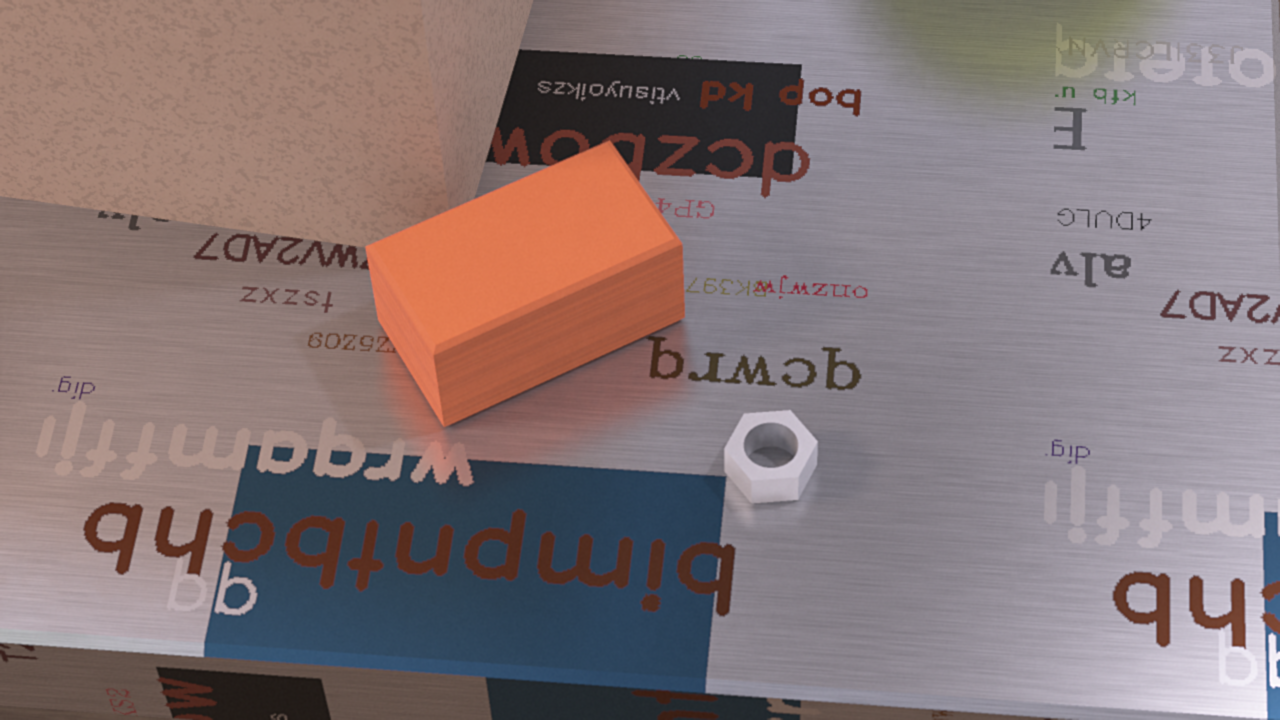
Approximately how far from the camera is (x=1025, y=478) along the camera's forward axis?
0.591 m

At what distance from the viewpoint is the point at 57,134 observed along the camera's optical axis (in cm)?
62.0

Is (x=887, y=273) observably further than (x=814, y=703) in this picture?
Yes

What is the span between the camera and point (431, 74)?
1.906 ft

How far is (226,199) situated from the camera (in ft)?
2.057

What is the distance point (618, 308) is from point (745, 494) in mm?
46

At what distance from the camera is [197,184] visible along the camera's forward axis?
62.5 cm

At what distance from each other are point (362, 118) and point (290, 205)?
37mm

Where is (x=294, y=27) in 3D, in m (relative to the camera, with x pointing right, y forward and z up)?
(-0.067, 0.577, 0.064)

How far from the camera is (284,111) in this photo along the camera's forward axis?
59.9 centimetres

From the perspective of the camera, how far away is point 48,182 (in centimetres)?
63.5

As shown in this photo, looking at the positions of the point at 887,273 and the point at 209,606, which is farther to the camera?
the point at 887,273

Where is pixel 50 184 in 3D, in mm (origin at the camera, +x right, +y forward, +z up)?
(-126, 635, 37)

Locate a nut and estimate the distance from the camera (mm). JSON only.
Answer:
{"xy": [767, 435], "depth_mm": 595}

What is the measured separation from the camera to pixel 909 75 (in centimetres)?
65.4

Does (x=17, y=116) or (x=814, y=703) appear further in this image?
(x=17, y=116)

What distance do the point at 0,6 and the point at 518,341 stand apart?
0.122m
